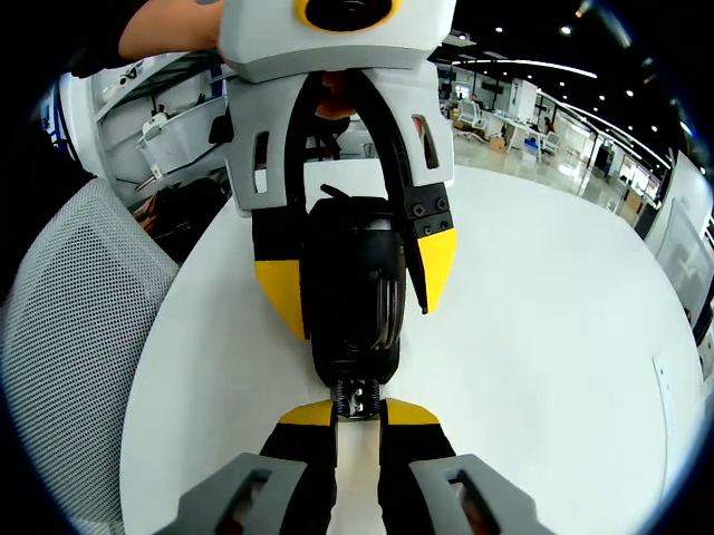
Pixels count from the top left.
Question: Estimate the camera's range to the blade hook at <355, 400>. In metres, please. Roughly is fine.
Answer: 0.11

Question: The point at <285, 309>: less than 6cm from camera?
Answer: no

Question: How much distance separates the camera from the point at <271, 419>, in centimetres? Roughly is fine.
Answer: 12

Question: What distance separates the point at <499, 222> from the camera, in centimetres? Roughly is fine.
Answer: 25

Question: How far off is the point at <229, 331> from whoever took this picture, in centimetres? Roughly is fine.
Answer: 15

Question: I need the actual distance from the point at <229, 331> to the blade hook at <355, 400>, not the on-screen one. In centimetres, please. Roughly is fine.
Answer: 11

